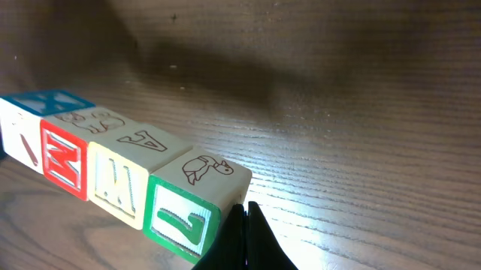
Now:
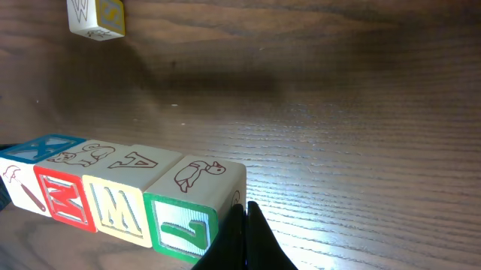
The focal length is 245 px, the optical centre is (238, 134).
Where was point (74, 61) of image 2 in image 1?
[59, 12]
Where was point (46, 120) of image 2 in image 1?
[27, 79]
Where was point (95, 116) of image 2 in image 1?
[82, 77]
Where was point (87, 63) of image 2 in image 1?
[74, 15]
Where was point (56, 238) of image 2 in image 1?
[38, 209]
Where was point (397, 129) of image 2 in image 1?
[422, 102]
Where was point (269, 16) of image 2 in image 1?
out of view
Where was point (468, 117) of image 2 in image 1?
out of view
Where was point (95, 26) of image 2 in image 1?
out of view
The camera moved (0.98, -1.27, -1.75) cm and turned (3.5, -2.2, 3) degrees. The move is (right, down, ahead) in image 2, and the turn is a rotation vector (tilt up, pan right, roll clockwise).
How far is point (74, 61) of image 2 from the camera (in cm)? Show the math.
Match in image 1: (59, 12)
Lens distortion: small
Without the rotation = (59, 12) rotated by (-3.5, 2.2, -3) degrees = (72, 42)
Shift in y = 42 - 61 = -19 px
Pixels from centre = 42 - 134 = -92 px
Depth = (focal length * move down - pixels from centre * move ahead) / shift = (245 * (-1.27) - (-92) * (-1.75)) / (-19) = (-311.15 - 161) / (-19) = -472.15 / (-19) = 24.8 cm
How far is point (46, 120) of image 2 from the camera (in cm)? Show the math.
Match in image 1: (27, 79)
Lens distortion: small
Without the rotation = (27, 79) rotated by (-3.5, 2.2, -3) degrees = (43, 106)
Shift in y = 106 - 120 = -14 px
Pixels from centre = 106 - 134 = -28 px
Depth = (focal length * move down - pixels from centre * move ahead) / shift = (245 * (-1.27) - (-28) * (-1.75)) / (-14) = (-311.15 - 49) / (-14) = -360.15 / (-14) = 25.7 cm
